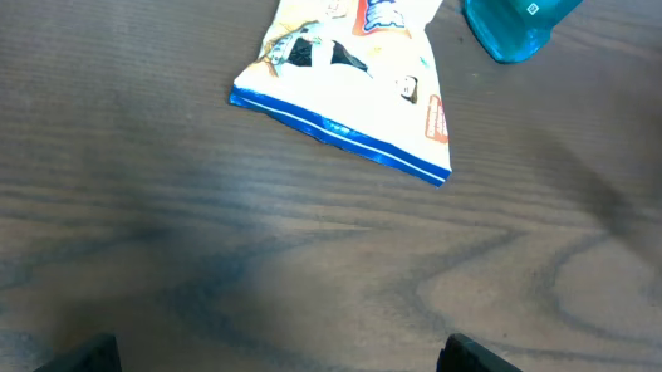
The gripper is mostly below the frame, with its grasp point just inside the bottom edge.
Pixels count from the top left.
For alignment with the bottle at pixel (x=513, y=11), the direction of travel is right.
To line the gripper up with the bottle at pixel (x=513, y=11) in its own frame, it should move 7.0 inches right and 2.9 inches up.
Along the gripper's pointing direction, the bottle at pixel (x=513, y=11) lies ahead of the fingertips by 10.5 inches.
